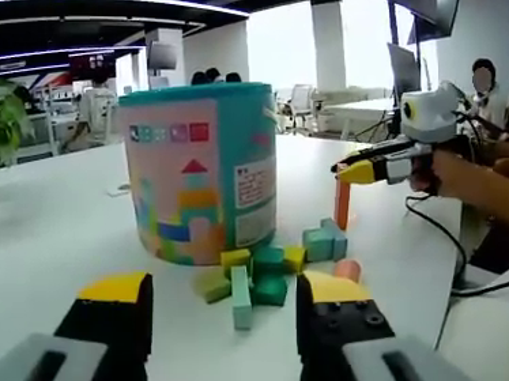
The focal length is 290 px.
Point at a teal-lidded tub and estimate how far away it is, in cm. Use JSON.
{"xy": [200, 140], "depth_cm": 28.7}
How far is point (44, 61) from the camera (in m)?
5.686
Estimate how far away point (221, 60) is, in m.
6.313
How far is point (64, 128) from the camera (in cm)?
293.4
